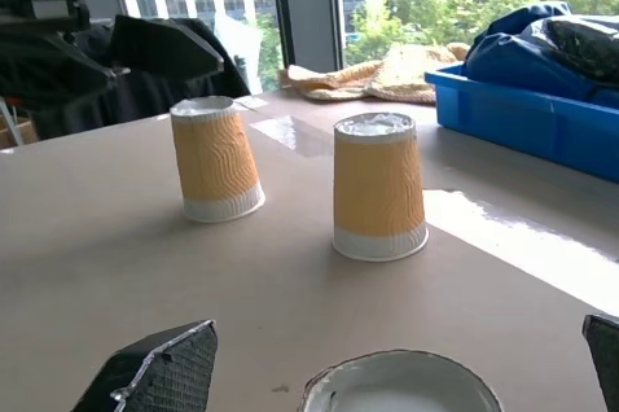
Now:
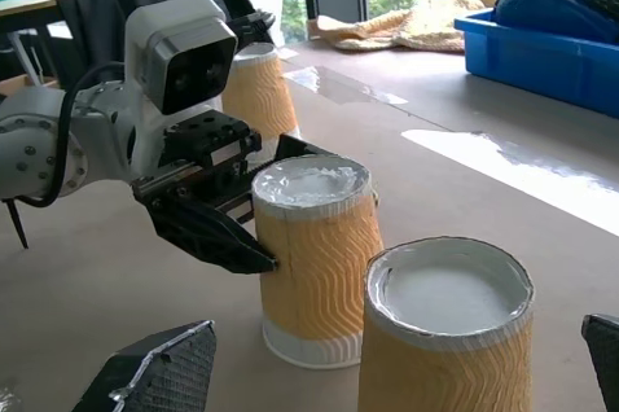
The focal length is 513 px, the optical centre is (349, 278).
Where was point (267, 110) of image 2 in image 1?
[224, 167]
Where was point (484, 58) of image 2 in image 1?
[456, 112]
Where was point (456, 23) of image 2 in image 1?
[427, 77]
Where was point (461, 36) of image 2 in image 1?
[433, 89]
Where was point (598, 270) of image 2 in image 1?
[581, 352]
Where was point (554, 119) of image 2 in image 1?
[529, 176]
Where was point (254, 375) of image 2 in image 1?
out of view
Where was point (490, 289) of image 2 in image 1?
out of view
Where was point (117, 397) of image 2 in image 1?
on the gripper
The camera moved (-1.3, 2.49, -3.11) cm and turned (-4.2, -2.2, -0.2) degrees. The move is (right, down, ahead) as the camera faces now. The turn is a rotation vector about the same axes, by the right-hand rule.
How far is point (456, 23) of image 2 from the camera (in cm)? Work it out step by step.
In image 1: (427, 77)
Lens distortion: small
Corrected for the turn = (427, 77) rotated by (4.2, 2.2, 0.2) degrees = (451, 31)
Parallax in y = 31 - 23 = 8 px, too small to triangulate
Depth by eye ≈ 58.5 cm
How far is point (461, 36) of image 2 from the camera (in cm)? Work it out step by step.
In image 1: (433, 89)
Lens distortion: small
Corrected for the turn = (433, 89) rotated by (4.2, 2.2, 0.2) degrees = (457, 44)
Parallax in y = 44 - 36 = 8 px, too small to triangulate
Depth by eye ≈ 69.4 cm
